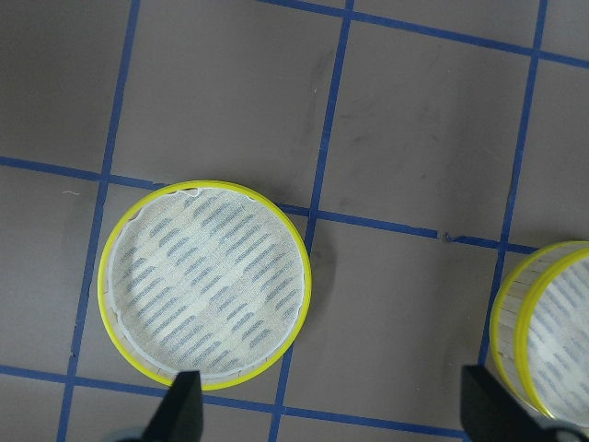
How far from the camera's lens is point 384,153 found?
0.507 metres

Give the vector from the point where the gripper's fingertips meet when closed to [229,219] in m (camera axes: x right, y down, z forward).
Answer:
(-0.089, -0.058, 0.311)

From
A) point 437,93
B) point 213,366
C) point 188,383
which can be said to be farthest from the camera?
point 437,93

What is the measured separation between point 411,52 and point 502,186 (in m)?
0.196

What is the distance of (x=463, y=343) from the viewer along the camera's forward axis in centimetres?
52.2

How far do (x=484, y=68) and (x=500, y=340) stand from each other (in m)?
0.326

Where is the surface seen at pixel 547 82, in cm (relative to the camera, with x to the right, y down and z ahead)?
(30.1, -16.6, 51.7)

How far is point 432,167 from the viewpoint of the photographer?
511 millimetres

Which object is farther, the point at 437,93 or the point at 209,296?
the point at 437,93

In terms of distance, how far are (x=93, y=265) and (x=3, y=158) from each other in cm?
15.8

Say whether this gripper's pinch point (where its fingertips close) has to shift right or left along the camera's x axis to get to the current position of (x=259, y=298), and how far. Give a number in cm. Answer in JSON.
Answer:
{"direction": "left", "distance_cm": 5.7}

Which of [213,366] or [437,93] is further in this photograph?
[437,93]

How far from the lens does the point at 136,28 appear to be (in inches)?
19.12

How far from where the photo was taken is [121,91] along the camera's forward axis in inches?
19.15

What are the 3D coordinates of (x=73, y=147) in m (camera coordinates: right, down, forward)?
(-0.259, -0.080, 0.485)

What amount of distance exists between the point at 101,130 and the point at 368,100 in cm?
31.1

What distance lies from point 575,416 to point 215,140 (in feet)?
1.789

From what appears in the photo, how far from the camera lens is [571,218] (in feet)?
1.726

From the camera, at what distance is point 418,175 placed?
0.510 metres

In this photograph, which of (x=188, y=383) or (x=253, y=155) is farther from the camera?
(x=253, y=155)

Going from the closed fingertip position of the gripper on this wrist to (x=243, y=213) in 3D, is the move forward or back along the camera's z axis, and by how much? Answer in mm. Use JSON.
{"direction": "forward", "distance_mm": 310}

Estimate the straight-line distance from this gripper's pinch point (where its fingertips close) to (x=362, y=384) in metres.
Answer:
0.386

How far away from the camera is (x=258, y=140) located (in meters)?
0.497

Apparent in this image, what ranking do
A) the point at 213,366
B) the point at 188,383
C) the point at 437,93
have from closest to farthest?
the point at 188,383 → the point at 213,366 → the point at 437,93

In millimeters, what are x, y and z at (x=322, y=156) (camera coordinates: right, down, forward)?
(27, -73, 502)

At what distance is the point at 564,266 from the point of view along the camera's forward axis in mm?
461

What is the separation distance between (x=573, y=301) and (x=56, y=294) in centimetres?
60.8
